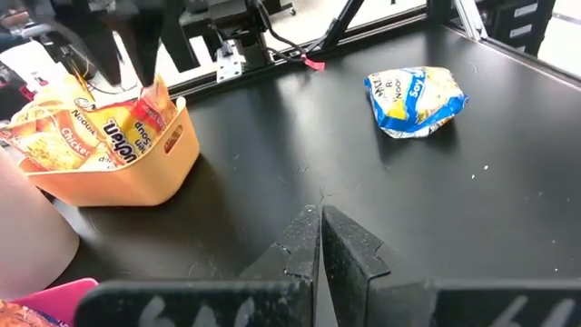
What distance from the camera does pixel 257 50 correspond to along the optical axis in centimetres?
54.0

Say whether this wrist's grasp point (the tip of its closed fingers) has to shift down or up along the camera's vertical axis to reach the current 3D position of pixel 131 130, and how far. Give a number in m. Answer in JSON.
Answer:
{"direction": "up", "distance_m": 0.055}

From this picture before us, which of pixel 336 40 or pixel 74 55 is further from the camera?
pixel 74 55

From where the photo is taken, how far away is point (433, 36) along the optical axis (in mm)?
517

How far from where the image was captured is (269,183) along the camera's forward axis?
347 millimetres

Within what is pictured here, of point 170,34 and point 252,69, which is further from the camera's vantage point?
point 170,34

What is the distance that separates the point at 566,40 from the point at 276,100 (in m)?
2.26

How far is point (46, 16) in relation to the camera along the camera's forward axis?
0.24 m

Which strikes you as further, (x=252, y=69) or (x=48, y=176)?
(x=252, y=69)

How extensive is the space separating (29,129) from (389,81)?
1.462 ft

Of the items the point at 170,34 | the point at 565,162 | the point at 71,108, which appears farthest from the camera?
the point at 170,34

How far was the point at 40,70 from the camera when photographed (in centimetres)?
299.9

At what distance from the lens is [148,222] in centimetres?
34.7

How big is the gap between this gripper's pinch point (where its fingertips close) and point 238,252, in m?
0.20

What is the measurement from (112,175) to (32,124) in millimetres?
144

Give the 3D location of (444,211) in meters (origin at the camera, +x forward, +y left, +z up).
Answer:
(0.266, -0.138, -0.041)

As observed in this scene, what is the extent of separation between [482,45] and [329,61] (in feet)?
0.81

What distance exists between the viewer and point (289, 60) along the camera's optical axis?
0.56m

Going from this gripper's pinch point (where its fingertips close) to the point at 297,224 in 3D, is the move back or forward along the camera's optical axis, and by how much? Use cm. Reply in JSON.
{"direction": "back", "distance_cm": 2.3}

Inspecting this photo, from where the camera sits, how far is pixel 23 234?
0.927 feet

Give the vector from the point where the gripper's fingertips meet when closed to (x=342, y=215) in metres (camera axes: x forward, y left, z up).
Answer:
(-0.014, -0.006, 0.003)

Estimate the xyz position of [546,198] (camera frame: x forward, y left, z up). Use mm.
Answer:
(251, -219, -28)

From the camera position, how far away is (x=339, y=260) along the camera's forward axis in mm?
79

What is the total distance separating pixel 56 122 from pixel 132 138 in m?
0.15

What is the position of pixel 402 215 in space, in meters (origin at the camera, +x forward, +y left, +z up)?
(0.273, -0.102, -0.046)

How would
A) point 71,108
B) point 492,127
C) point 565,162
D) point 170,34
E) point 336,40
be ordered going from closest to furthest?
point 565,162, point 492,127, point 71,108, point 336,40, point 170,34

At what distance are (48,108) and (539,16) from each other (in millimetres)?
851
